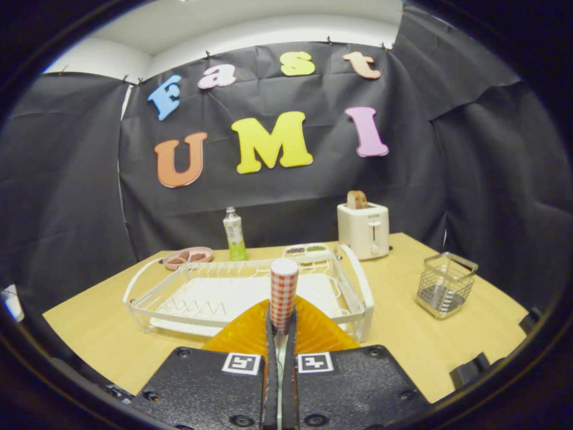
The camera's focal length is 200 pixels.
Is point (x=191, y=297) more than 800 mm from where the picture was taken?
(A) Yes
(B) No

(B)

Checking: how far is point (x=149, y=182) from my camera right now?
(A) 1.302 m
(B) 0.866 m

(B)

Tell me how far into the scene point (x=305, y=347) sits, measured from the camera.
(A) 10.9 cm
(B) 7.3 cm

(B)

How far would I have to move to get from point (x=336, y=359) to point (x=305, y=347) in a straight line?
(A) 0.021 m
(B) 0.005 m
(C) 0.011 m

(A)

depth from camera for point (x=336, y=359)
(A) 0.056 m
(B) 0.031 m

(A)

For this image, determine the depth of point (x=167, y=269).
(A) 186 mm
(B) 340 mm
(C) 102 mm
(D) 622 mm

(D)

